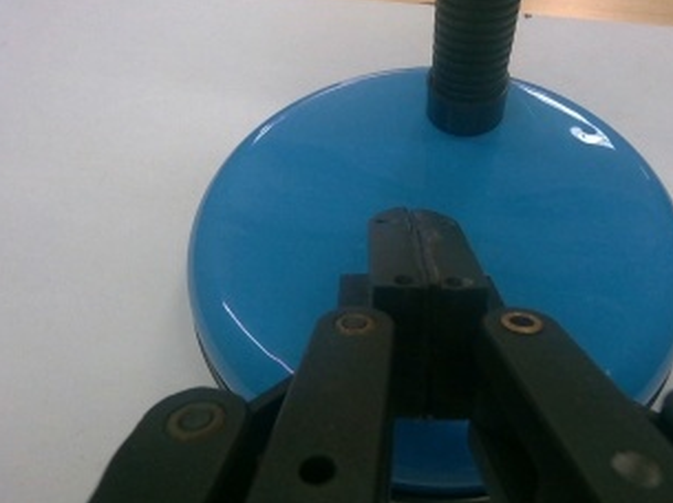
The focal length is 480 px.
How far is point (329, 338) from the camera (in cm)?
7.0
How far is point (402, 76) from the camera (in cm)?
16.7
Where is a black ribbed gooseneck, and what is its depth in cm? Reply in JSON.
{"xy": [477, 14], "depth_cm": 12.5}
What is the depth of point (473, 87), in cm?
13.9
